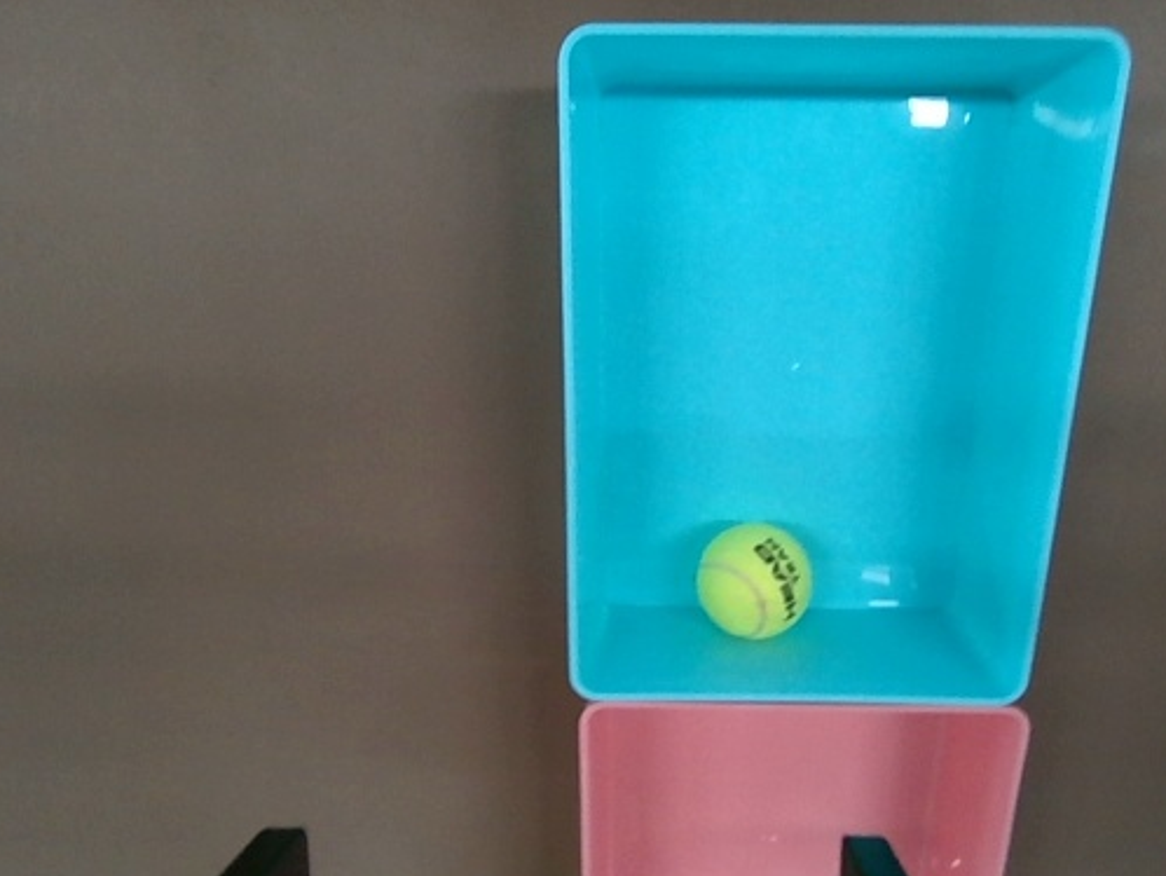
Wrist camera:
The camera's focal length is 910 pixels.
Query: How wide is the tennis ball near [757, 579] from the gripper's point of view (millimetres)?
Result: about 65 millimetres
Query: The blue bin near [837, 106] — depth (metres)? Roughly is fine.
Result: about 0.48 metres
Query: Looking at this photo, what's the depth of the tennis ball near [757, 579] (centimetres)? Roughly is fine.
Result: about 50 centimetres
